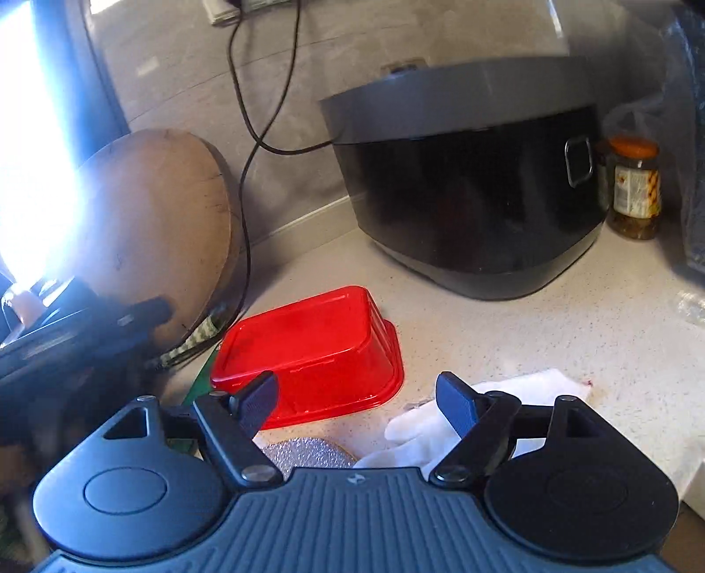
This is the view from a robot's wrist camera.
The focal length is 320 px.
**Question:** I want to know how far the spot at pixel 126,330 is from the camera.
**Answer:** 348 millimetres, roughly.

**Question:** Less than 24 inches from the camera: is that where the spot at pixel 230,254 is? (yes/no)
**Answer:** yes

